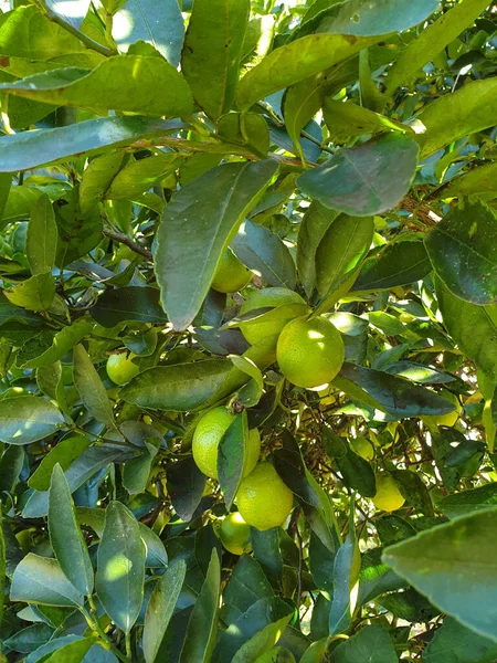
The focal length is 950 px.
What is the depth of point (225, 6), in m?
0.597
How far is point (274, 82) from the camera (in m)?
0.597
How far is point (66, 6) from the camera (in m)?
0.700
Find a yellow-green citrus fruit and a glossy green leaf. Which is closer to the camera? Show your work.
Yellow-green citrus fruit: at (309, 351), depth ≈ 72.1 cm
Glossy green leaf: at (203, 233), depth ≈ 59.6 cm
Compare the depths: 59.6 < 72.1
Closer to the camera: glossy green leaf
